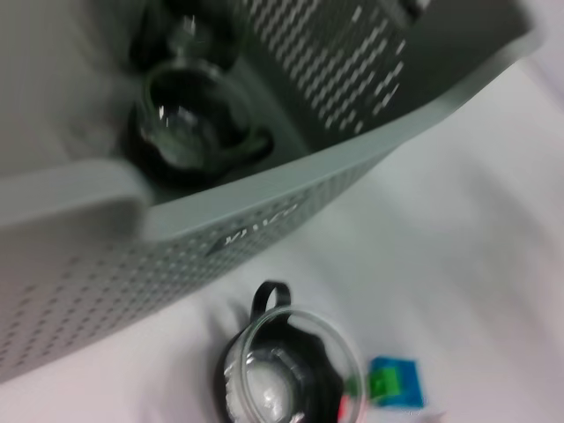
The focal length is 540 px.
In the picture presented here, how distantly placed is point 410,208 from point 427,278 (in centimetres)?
6.3

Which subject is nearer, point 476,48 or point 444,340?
point 476,48

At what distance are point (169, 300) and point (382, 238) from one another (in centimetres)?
19.7

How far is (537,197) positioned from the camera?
548mm

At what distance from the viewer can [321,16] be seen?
1.231 ft

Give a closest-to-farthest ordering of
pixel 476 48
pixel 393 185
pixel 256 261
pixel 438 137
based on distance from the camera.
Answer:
pixel 476 48 < pixel 256 261 < pixel 393 185 < pixel 438 137

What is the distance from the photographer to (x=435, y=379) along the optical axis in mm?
368

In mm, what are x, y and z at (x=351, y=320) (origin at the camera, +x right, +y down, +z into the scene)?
(50, 70, 358)

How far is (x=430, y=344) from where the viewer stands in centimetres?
38.1

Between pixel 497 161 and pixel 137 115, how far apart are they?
1.245 feet

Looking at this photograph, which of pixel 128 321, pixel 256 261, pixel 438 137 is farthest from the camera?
pixel 438 137

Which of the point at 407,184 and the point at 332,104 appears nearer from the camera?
the point at 332,104

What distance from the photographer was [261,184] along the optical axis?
0.537 ft

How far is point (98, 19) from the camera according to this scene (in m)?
0.37

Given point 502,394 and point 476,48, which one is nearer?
point 476,48

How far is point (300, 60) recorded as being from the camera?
1.300ft

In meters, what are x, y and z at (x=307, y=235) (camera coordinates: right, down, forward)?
(0.022, 0.014, 0.377)

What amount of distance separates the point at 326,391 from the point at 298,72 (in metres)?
0.23

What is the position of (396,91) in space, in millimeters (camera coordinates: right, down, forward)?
(78, -81, 352)

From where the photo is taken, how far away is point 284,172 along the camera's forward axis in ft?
0.56

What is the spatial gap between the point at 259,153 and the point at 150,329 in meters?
0.14

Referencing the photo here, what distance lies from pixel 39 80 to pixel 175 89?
0.267 ft

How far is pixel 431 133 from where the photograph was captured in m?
0.52
